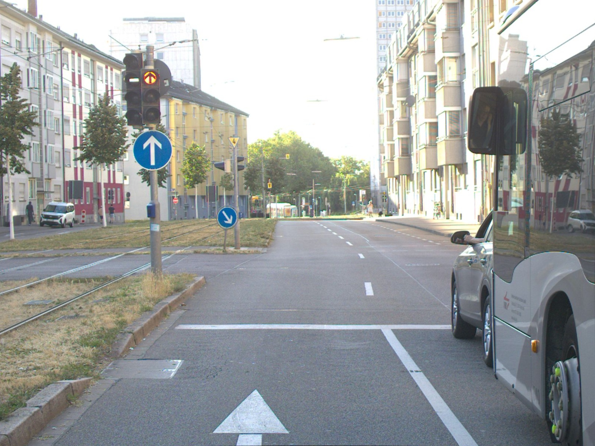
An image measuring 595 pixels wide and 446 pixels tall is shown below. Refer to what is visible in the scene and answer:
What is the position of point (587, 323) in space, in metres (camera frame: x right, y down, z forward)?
(1.45, 0.50, 6.39)

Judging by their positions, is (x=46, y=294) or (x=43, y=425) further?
(x=46, y=294)

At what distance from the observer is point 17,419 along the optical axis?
8.17 metres

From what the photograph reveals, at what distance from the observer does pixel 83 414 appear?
30.6 ft

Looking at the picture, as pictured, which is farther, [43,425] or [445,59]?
[445,59]

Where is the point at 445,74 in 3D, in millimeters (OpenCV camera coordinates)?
(8698, -8655, 74849)

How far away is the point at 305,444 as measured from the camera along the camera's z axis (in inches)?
321

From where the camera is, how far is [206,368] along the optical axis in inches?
469

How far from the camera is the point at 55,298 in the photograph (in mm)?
20183

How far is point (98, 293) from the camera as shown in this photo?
20335 millimetres

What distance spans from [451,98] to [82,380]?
189ft

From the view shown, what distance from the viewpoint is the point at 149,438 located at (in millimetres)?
8443

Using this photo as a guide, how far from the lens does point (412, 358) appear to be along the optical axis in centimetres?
1262

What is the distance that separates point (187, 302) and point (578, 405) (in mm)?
12427

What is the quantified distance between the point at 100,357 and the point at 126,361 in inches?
11.0

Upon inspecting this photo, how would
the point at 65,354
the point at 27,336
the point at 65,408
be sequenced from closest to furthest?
the point at 65,408 → the point at 65,354 → the point at 27,336

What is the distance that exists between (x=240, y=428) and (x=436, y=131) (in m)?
67.1

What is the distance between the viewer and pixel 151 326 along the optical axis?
14523 mm

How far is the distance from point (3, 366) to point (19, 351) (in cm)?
112

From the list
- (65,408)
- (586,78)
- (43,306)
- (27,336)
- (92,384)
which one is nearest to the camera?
(586,78)

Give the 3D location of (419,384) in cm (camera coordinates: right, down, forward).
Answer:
(103, 136, 1080)

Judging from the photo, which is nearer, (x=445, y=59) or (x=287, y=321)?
(x=287, y=321)

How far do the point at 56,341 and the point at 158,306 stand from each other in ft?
11.1
